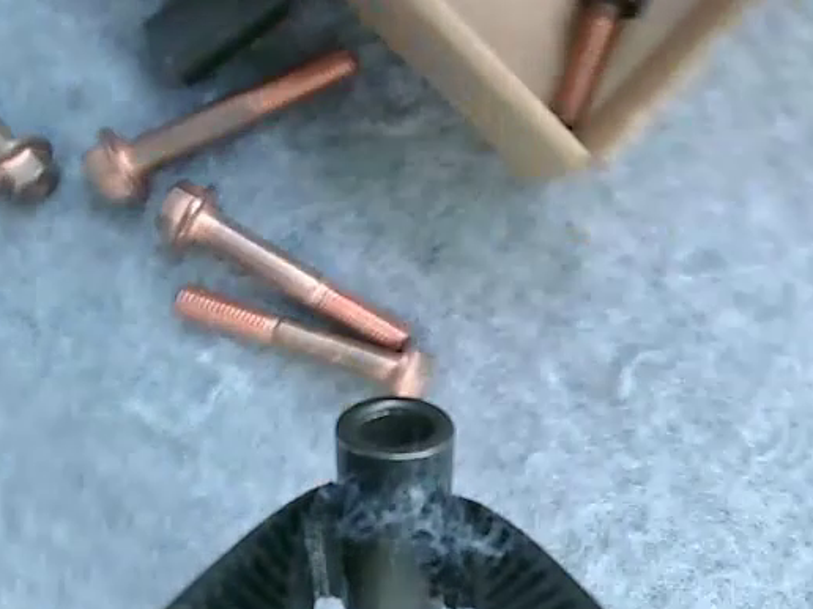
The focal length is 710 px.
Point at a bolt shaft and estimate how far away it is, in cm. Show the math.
Pixel: (237, 110)
Opposite edges: (132, 159), (355, 60)
Apparent size = √((355 - 132)² + (159 - 60)²) = 244 px
True size ≈ 6.3 cm
Depth = focal length · true size / apparent size = 710 · 6.3 / 244 = 18.3 cm
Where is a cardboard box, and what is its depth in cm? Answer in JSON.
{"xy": [489, 54], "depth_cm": 14.5}
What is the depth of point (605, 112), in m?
0.179
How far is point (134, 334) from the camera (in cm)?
20.3
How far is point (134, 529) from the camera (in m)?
0.213
